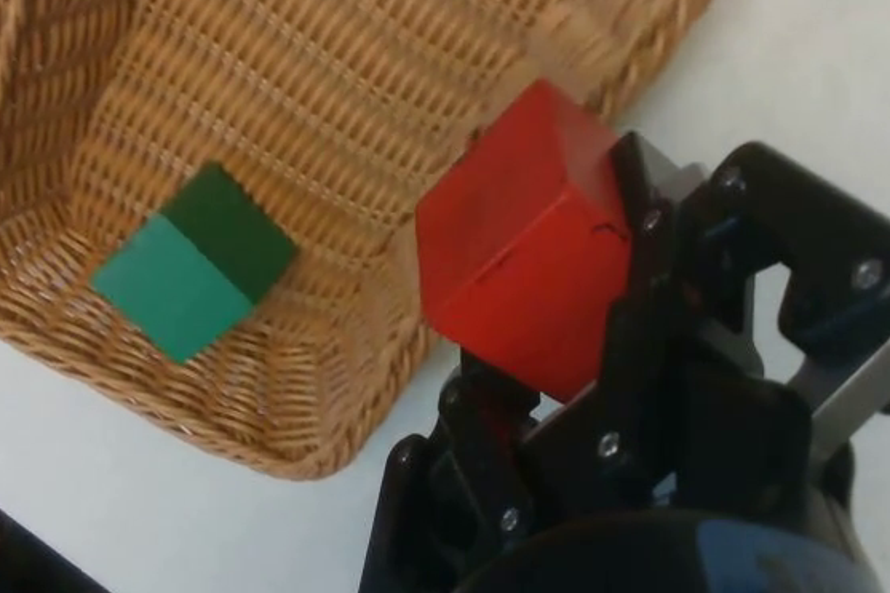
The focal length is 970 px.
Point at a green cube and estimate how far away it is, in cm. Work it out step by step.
Position in the image: (192, 274)
Edge pixels: (139, 326), (258, 207)
Size in the image = √((258 - 139)² + (326 - 207)²) = 168 px
Real size ≈ 6.7 cm
Distance from the camera = focal length · real size / size in the image = 970 · 6.7 / 168 = 38.7 cm
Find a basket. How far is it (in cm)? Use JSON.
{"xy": [337, 95], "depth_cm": 36.9}
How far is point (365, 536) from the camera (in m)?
0.527
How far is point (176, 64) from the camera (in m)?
0.375
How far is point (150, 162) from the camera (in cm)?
40.2
